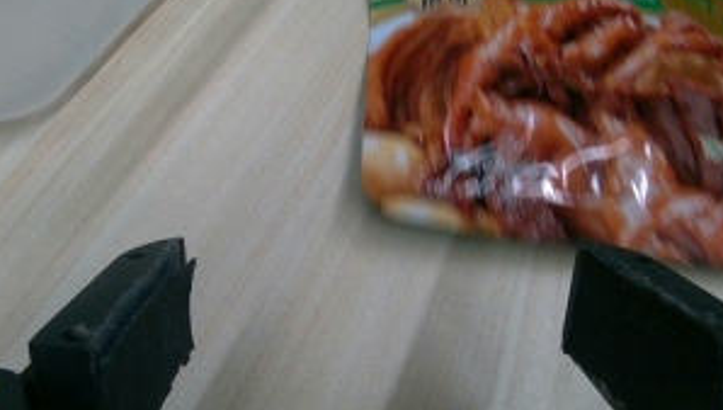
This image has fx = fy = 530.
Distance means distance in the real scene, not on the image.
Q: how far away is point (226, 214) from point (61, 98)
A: 6.1cm
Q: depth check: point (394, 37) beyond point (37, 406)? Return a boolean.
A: true
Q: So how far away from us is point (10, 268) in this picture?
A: 12.0cm
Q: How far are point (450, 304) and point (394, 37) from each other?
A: 8.8cm
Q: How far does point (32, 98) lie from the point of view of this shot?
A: 13.8cm
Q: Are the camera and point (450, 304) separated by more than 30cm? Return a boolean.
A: false
